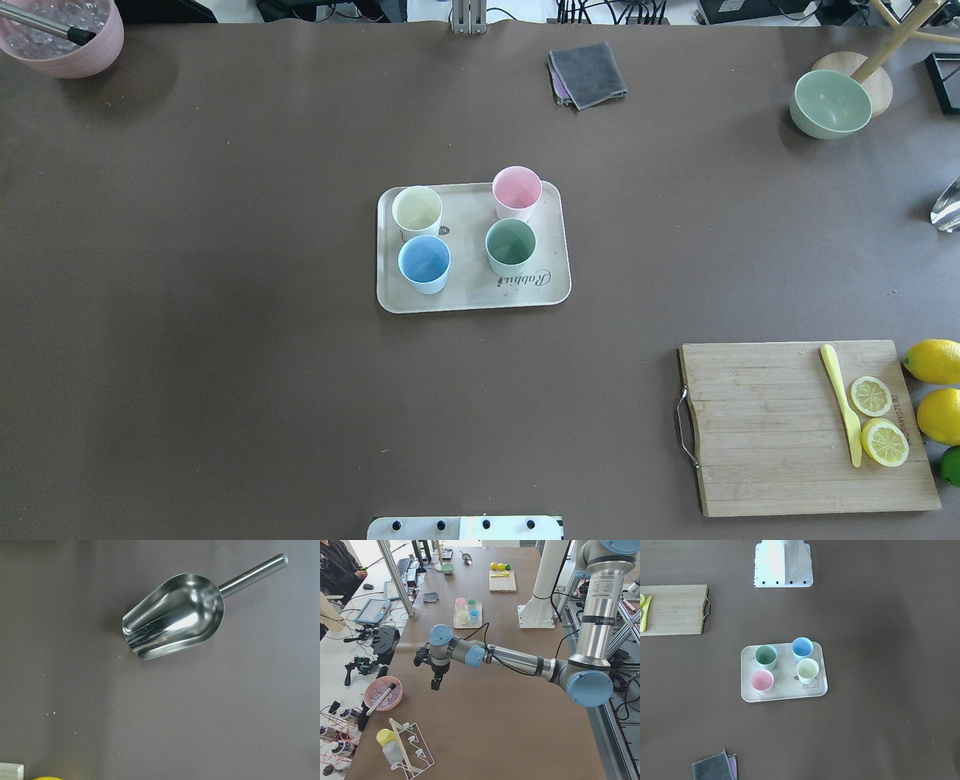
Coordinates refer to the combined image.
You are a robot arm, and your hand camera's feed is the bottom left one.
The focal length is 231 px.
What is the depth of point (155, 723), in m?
0.359
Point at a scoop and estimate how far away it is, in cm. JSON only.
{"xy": [175, 615], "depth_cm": 32.7}
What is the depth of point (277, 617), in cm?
35.8
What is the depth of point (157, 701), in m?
0.357
